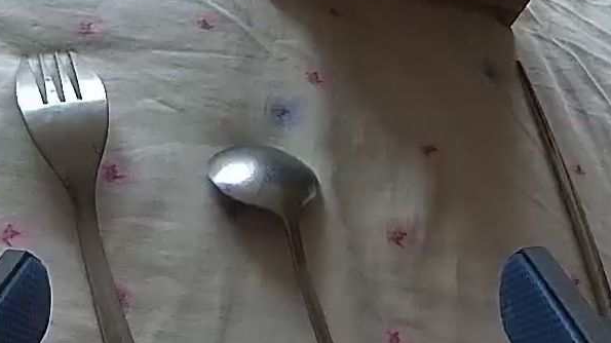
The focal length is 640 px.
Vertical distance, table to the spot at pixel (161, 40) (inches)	0.0
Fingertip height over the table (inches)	2.0
